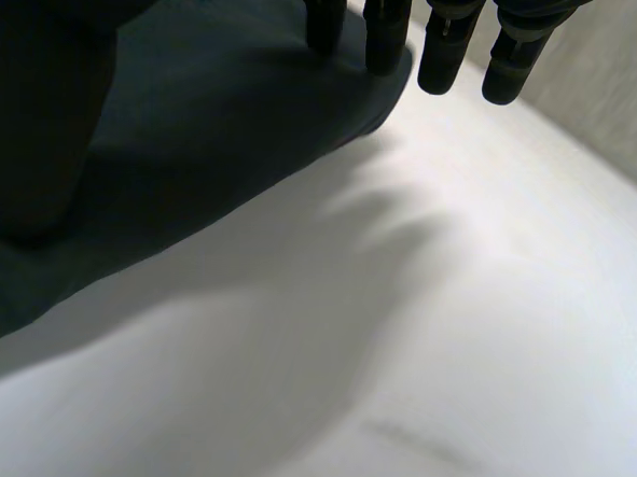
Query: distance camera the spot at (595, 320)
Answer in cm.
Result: around 23.2 centimetres
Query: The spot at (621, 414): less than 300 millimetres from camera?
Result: yes
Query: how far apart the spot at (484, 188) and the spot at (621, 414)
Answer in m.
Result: around 0.147 metres
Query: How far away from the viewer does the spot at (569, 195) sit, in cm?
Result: around 36.0 centimetres
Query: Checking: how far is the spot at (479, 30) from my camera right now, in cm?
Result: around 57.8 centimetres
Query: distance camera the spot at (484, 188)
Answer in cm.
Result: around 28.4 centimetres
